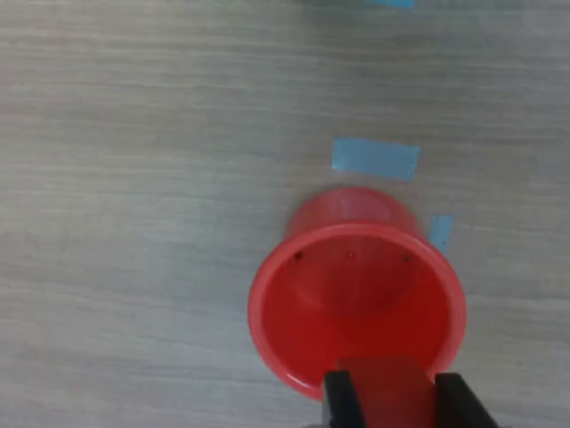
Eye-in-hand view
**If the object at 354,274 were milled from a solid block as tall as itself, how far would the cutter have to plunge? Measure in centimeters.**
6.7

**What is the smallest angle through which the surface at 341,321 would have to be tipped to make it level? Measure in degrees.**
84

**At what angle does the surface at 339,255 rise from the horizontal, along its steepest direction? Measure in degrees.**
1

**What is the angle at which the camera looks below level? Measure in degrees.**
67

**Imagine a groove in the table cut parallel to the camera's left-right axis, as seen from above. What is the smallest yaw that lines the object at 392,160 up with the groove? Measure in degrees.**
8

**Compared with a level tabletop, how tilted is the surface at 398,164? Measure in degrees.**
1

